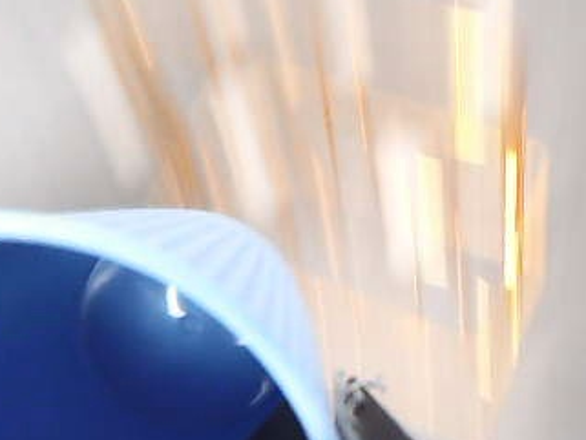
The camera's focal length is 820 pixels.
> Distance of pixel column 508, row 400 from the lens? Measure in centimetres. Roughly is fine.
45 centimetres
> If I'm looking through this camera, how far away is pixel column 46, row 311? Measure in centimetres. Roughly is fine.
19 centimetres
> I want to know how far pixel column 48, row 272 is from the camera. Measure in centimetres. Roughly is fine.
19 centimetres
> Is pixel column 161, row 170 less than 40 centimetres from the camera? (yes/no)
No
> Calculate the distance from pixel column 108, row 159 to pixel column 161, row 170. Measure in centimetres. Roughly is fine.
4 centimetres
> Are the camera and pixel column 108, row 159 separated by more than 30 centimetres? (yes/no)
Yes
